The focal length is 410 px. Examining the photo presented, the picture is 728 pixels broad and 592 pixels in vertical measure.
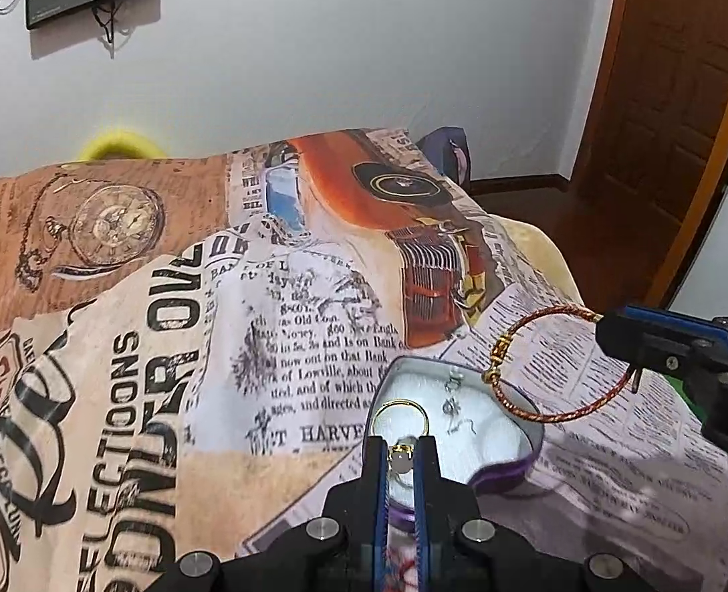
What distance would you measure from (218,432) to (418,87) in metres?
1.501

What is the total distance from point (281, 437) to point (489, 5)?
1.692 m

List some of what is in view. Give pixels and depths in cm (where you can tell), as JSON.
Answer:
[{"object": "newspaper-print blanket", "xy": [149, 384], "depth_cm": 24.2}, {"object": "bracelet", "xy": [563, 414]}]

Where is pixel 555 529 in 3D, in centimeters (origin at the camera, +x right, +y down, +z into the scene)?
(9.9, 12.1, 17.3)

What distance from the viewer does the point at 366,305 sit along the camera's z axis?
29.6 centimetres

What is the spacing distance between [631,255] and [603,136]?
61.5 centimetres

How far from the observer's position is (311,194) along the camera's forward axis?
608 millimetres

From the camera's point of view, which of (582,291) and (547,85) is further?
(547,85)

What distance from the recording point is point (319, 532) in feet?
0.239

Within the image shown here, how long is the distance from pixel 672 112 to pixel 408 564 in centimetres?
195.2

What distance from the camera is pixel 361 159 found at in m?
0.656

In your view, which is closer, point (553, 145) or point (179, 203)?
point (179, 203)

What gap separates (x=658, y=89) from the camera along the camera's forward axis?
1302 mm

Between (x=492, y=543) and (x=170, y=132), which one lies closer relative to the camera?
(x=492, y=543)

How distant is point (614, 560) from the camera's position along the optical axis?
0.178 feet

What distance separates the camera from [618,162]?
5.386 feet

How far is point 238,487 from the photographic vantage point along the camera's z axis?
0.199 meters

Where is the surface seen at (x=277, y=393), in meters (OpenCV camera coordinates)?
(-0.054, 0.059, 0.245)
